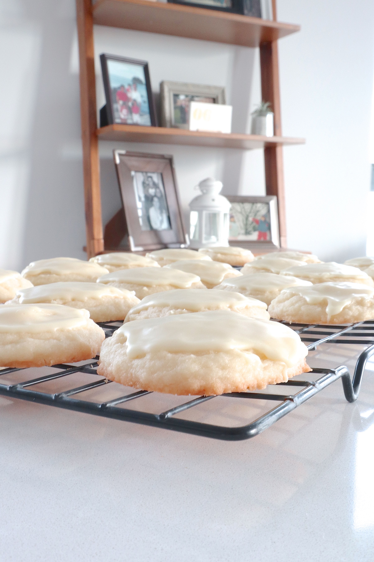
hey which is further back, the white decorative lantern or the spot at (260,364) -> the white decorative lantern
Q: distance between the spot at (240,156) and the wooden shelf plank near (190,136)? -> 0.35 metres
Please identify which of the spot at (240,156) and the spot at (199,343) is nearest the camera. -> the spot at (199,343)
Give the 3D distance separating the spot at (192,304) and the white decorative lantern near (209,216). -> 1.09 metres
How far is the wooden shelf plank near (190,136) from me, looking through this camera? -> 2.32 metres
